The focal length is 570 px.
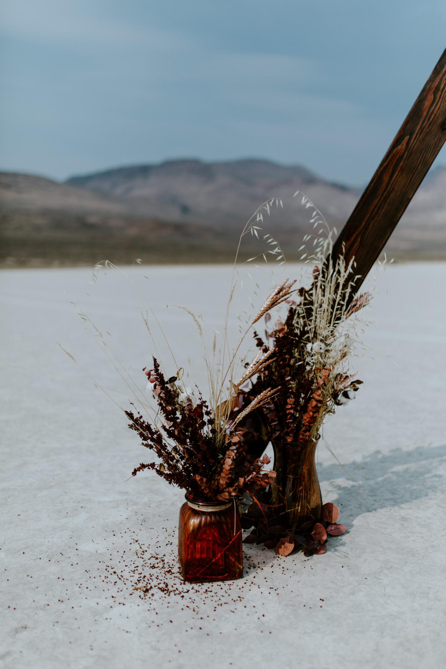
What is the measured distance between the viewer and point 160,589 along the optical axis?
203 centimetres

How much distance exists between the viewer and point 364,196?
2.35 m

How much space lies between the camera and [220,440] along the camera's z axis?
2.13 m

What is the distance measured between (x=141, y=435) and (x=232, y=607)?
0.68 meters

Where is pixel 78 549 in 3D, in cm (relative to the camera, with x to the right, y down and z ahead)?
(-60, 89, 234)

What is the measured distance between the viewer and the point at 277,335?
2387 millimetres

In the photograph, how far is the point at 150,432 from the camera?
7.02 feet

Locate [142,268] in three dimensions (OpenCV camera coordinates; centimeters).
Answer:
(-360, -295, 2523)

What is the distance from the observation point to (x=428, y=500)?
9.22ft

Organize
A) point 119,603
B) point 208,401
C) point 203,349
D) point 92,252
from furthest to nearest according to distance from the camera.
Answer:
point 92,252, point 203,349, point 208,401, point 119,603

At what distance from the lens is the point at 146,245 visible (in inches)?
3014

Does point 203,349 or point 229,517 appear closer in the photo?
point 229,517

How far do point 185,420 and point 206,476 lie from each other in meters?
0.22

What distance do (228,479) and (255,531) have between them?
46 cm

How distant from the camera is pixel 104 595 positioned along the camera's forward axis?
2.01m

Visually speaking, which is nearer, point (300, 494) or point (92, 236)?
point (300, 494)

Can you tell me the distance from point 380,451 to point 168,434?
1896mm

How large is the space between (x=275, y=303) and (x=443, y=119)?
40.0 inches

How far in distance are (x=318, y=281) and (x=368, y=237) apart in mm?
282

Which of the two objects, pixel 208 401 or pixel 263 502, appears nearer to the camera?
pixel 263 502

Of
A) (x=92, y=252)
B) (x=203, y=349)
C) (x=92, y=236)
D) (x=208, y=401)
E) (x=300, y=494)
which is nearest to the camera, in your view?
(x=300, y=494)

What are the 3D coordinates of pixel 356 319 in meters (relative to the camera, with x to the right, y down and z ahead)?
(0.53, -0.06, 2.26)

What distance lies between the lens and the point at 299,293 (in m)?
2.46
